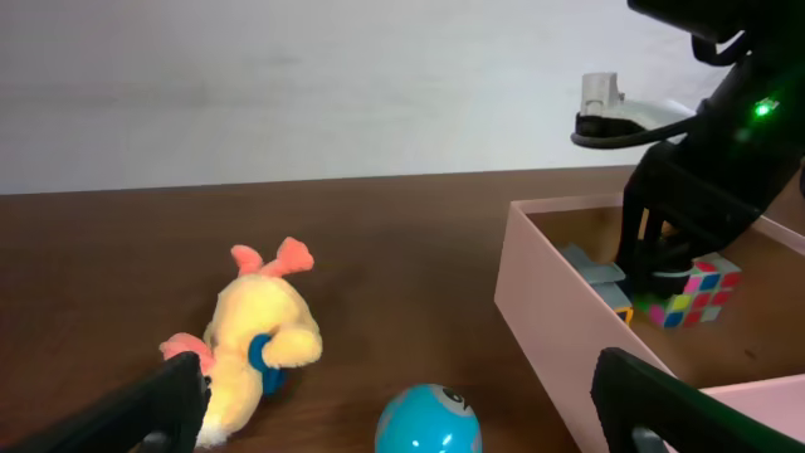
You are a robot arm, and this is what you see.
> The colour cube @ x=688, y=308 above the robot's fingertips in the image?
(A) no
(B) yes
B
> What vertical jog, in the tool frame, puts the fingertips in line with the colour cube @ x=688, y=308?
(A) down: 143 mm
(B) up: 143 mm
A
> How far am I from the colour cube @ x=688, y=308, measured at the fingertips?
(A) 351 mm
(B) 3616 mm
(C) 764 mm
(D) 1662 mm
A
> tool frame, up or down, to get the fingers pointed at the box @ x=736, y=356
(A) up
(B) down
B
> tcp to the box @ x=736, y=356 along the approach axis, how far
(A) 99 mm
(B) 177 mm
B
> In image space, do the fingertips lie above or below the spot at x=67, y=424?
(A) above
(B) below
A
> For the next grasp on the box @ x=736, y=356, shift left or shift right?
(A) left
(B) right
B
